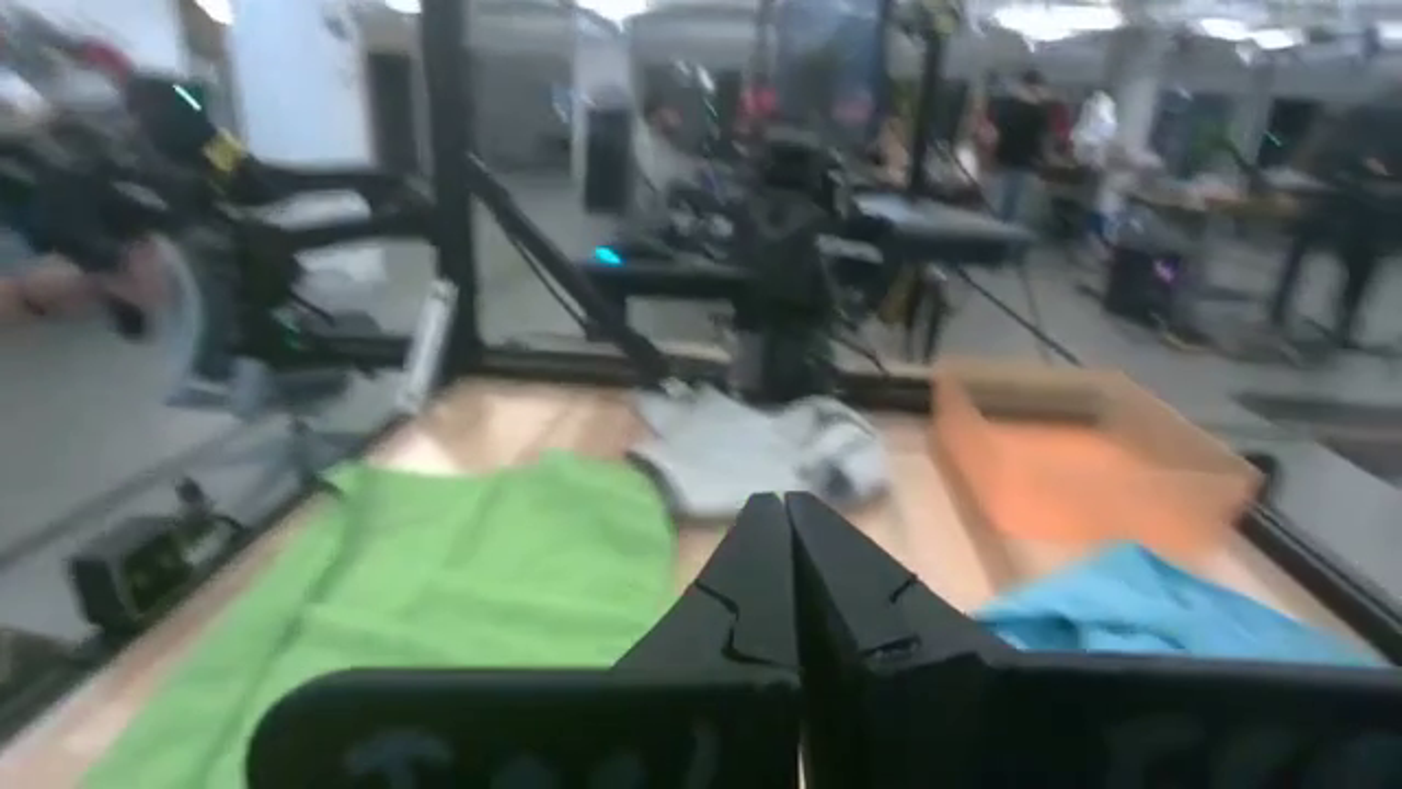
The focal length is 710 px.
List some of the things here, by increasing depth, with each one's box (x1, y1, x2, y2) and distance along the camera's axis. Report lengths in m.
blue cloth: [977, 544, 1378, 666], 0.427 m
green cloth: [83, 454, 675, 789], 0.476 m
gray cloth: [631, 388, 887, 517], 0.591 m
cardboard box: [931, 359, 1260, 561], 0.681 m

